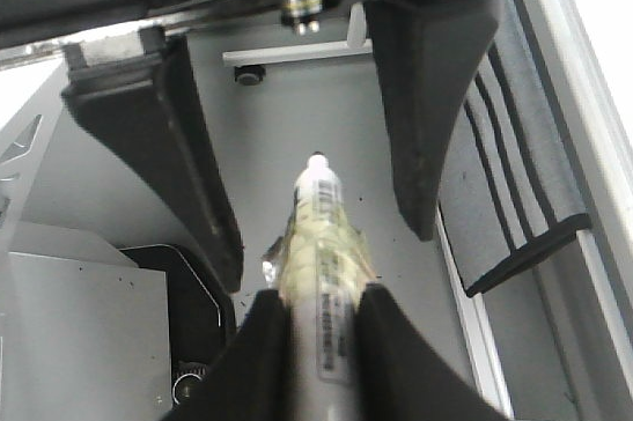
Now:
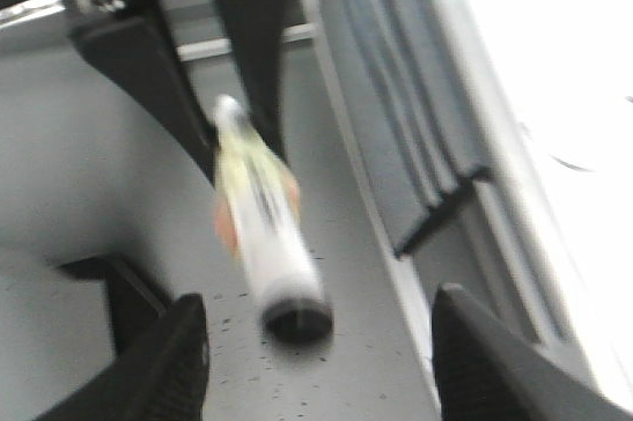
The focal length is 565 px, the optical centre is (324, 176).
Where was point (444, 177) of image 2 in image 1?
[536, 219]
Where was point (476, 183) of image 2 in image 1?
[574, 231]
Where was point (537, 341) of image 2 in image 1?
[626, 413]
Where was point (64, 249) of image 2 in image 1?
[131, 235]
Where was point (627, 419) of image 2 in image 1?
on the gripper
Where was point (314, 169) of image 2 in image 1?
[381, 186]
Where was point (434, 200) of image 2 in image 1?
[522, 241]
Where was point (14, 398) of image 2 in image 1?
[72, 380]
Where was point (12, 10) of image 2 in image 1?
moved
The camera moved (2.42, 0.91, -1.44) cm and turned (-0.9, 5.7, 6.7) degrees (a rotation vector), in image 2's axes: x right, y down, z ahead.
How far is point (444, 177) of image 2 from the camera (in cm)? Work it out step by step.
In image 1: (536, 219)
Lens distortion: small
Without the rotation = (536, 219) rotated by (0.9, -5.7, -6.7) degrees = (477, 188)
Disparity in x = 477 - 444 = 33 px
Pixels from centre = 477 - 324 = 153 px
Depth = (focal length * move right - pixels from centre * move ahead) / disparity = (565 * 2.42 - 153 * (-1.44)) / 33 = (1367.3 - (-220.32)) / 33 = 1587.62 / 33 = 48.1 cm
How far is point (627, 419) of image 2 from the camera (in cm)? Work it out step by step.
In image 1: it moves with the camera, so can't triangulate
Depth by eye: about 7.0 cm
